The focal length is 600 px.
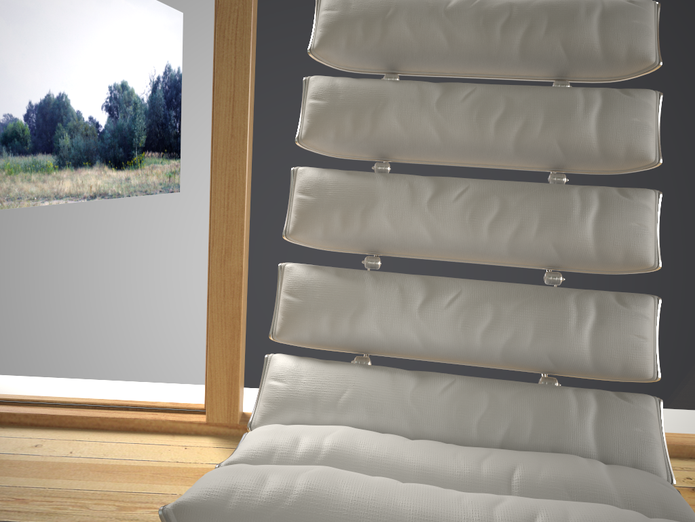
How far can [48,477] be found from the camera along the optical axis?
124 cm

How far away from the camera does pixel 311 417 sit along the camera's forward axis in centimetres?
82

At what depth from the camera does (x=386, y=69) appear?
103 centimetres

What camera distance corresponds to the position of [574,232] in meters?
0.86

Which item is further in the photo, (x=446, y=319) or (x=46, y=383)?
(x=46, y=383)

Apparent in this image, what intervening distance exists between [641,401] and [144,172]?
85.1ft

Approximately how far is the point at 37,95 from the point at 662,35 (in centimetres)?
2075

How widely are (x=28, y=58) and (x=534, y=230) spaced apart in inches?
821

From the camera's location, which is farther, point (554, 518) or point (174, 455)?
point (174, 455)

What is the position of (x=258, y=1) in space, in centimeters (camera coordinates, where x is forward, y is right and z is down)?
(133, -20, -53)

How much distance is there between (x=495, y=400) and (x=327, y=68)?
2.80ft

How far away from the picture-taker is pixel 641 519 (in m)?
0.56

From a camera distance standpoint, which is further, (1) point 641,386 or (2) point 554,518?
(1) point 641,386

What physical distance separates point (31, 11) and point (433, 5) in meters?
20.9

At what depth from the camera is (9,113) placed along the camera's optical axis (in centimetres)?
1781

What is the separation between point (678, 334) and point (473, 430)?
930mm

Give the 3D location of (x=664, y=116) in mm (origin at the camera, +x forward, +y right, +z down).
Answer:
(1388, 732, -291)

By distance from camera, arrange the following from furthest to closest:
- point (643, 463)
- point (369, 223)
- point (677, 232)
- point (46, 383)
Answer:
1. point (46, 383)
2. point (677, 232)
3. point (369, 223)
4. point (643, 463)

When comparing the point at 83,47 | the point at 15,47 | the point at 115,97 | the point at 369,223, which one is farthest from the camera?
the point at 115,97

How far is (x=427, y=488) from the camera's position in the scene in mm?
603

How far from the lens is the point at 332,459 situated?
0.72 m

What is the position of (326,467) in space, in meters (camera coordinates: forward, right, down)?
(0.63, -0.02, 0.23)

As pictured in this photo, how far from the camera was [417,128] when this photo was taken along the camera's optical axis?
36.8 inches
